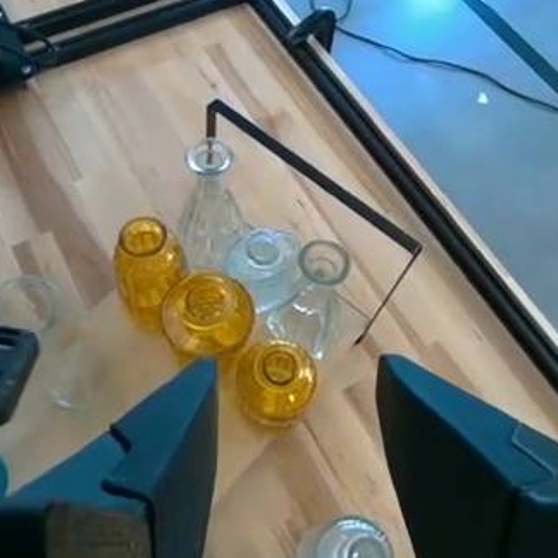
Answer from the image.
If you cut the picture in two and binned the half with the yellow vase @ x=150, y=260, which half, right or left, did you bin?
left
Would the yellow vase @ x=150, y=260 appear on the right or left if this photo were shown unmirrored?
left
